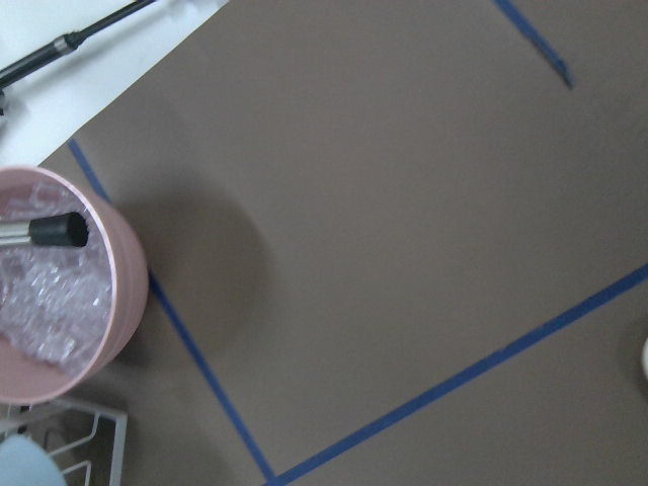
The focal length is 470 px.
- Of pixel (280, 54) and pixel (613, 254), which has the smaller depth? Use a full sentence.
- Looking at pixel (280, 54) and pixel (613, 254), what sits nearer the lens is pixel (613, 254).
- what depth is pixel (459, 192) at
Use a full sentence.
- From where the picture was taken, pixel (459, 192) is about 38.8 cm away.
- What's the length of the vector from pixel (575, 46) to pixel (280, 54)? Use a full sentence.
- A string stretched from pixel (575, 46) to pixel (280, 54) would measure 24.7 cm.
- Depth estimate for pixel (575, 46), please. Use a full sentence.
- The camera is separated from pixel (575, 46) by 36.7 cm.
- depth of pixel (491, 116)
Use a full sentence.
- The z-distance from the camera to pixel (491, 116) is 38.3 cm.
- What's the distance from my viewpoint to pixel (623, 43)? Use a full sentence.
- The camera sees pixel (623, 43) at a depth of 35.8 cm.
